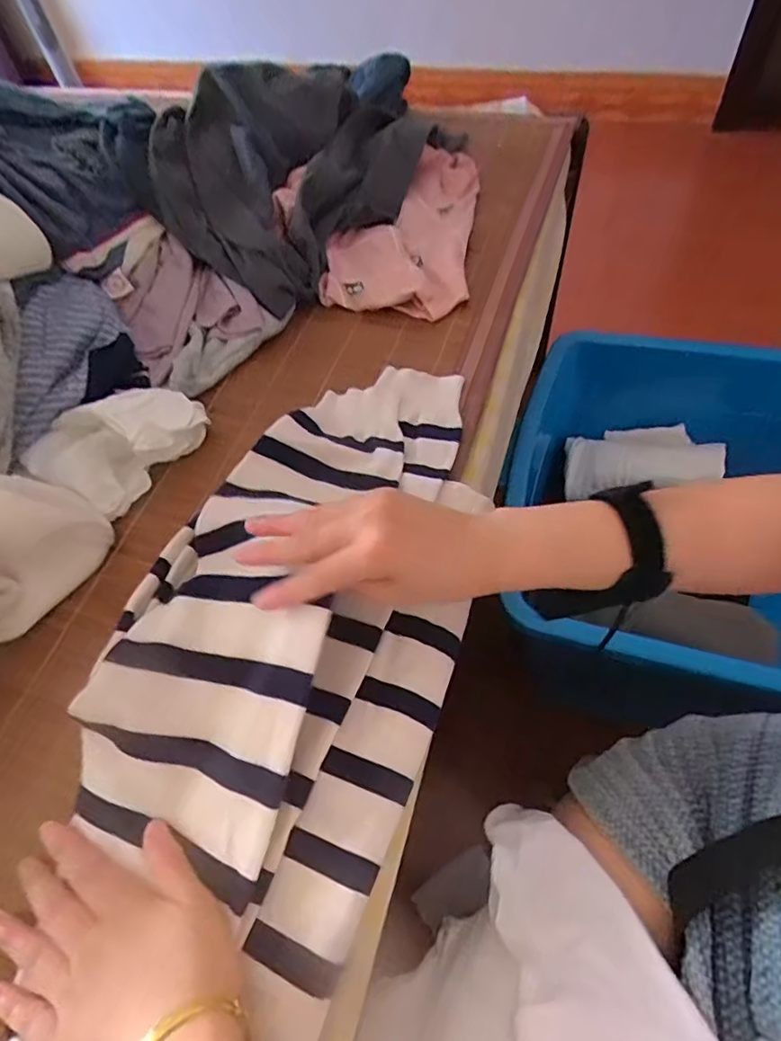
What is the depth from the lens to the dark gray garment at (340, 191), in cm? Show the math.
Opposite edges: (401, 98), (223, 275)
True size across the view ~ 27.8 cm
Size in the image = sqrt((401 - 223)**2 + (275 - 98)**2) = 251 px
Focal length ~ 570 px
Distance = focal length * true size / size in the image = 570 * 27.8 / 251 = 63.1 cm
